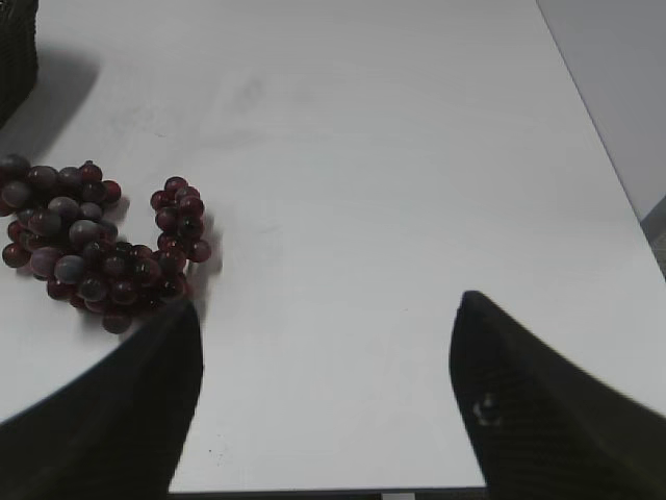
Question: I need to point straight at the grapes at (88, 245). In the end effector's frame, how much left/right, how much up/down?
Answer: 6.0 in left, then 2.9 in down

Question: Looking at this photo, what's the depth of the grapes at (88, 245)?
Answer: 13.1 in

